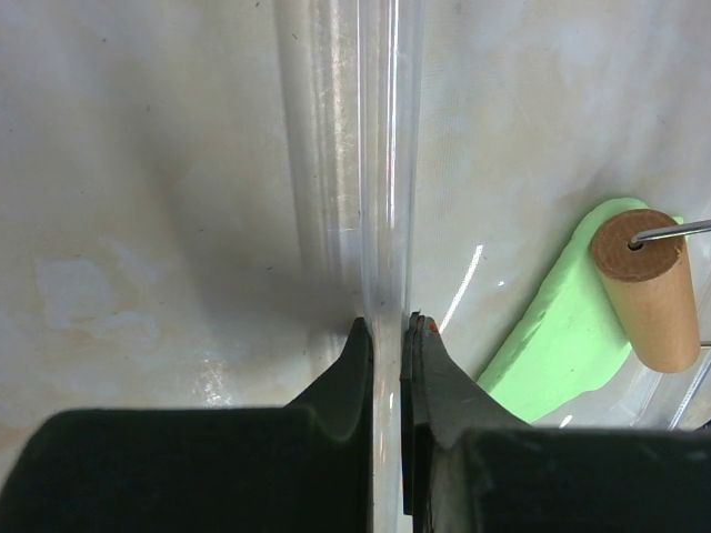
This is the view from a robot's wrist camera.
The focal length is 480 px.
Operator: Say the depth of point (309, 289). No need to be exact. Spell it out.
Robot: fourteen centimetres
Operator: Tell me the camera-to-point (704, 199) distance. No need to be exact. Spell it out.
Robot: twenty-two centimetres
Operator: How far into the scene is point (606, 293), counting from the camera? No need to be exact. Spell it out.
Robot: nineteen centimetres
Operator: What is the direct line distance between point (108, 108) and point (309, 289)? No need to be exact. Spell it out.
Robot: six centimetres
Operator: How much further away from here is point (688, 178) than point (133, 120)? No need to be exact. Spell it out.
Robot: ten centimetres
